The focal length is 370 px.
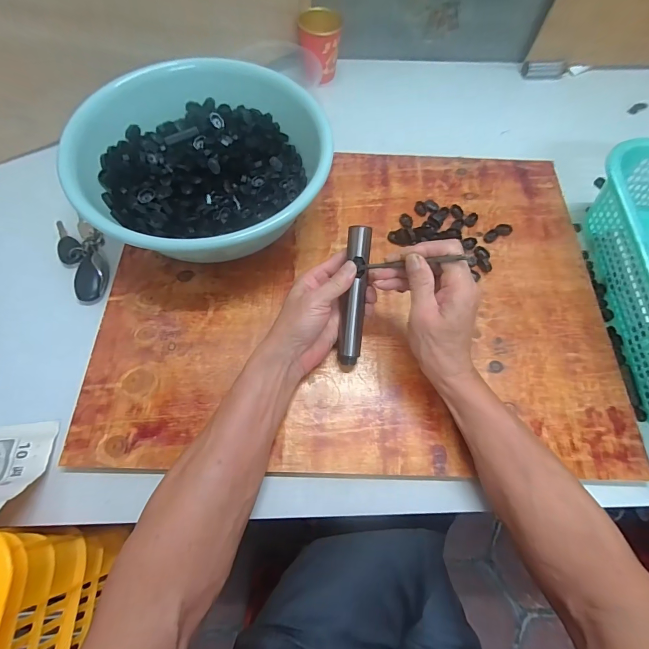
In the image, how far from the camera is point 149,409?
0.389 m

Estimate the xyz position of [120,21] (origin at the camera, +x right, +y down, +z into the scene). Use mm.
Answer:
(-271, -403, 489)

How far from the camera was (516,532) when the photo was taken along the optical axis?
0.325 meters

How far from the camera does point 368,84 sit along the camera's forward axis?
64.6 cm

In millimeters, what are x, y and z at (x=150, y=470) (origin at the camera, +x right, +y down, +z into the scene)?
(-176, 148, 370)

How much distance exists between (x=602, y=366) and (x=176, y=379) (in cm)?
48.9

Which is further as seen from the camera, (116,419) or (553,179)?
(553,179)

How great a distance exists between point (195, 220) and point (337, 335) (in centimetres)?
23.6

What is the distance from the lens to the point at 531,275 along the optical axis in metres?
0.476

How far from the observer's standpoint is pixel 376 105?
634 mm

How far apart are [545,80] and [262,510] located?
0.837 m

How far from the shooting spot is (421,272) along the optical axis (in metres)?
0.338

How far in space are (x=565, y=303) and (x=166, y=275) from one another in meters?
0.502

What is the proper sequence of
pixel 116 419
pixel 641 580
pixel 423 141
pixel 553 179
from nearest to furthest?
1. pixel 641 580
2. pixel 116 419
3. pixel 553 179
4. pixel 423 141

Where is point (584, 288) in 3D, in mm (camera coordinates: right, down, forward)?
(336, -46, 472)

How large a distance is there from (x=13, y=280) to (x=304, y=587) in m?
0.509

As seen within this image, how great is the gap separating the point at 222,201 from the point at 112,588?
41.8cm

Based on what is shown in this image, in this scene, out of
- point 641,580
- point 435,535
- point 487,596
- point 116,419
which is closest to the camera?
point 641,580

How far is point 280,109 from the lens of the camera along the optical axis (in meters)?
0.497

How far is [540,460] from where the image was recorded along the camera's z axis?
12.53 inches

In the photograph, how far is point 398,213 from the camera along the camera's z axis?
0.510 m

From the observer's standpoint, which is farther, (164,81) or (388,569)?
(164,81)

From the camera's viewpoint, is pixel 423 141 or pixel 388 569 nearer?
pixel 388 569
